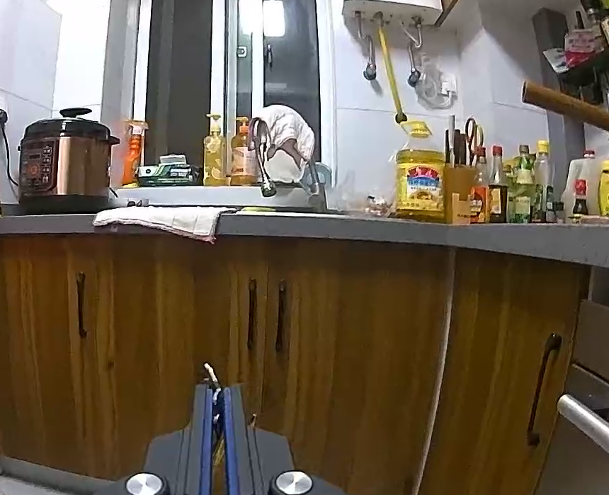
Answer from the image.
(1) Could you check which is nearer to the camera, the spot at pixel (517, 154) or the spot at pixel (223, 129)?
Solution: The spot at pixel (517, 154).
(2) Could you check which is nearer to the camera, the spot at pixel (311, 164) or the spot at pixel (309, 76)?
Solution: The spot at pixel (311, 164).
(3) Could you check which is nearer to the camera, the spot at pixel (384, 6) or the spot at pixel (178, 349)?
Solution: The spot at pixel (178, 349).
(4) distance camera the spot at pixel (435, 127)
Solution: 141 cm.
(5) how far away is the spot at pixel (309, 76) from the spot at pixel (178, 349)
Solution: 120 cm.
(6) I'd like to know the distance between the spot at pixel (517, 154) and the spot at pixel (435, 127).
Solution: 31 cm.
